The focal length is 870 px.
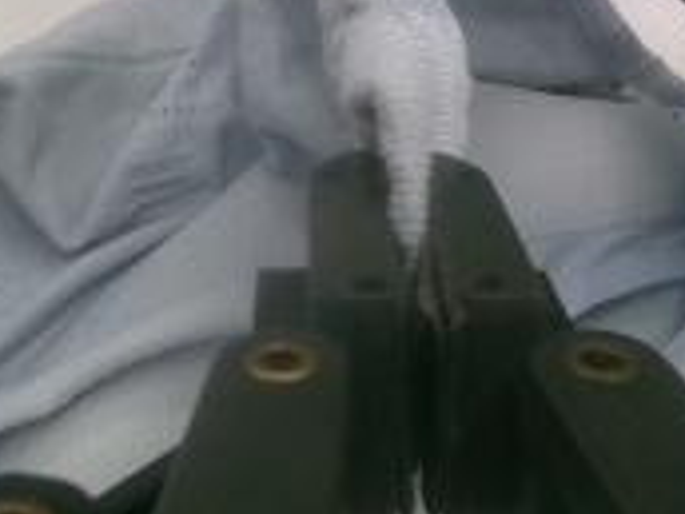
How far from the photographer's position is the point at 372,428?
8.4cm

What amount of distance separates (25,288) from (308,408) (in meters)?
0.17

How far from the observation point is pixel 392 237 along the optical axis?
9.4 cm

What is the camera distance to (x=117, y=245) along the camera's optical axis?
22.2 cm

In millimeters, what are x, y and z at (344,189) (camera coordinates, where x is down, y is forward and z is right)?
(-8, 106, 0)

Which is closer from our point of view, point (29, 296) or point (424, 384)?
point (424, 384)

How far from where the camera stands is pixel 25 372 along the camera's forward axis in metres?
0.21

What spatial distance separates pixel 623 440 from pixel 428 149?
50mm

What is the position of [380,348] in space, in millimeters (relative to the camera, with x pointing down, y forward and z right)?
(8, 83, 3)

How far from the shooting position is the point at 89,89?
24.2cm

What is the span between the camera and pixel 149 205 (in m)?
0.23

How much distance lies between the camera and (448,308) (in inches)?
3.20

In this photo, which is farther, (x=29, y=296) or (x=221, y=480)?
(x=29, y=296)

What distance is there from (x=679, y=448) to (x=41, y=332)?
0.583 ft

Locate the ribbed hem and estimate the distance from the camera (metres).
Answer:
[416, 121], 0.106 metres

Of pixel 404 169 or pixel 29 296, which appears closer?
pixel 404 169

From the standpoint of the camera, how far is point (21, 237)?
22.2cm
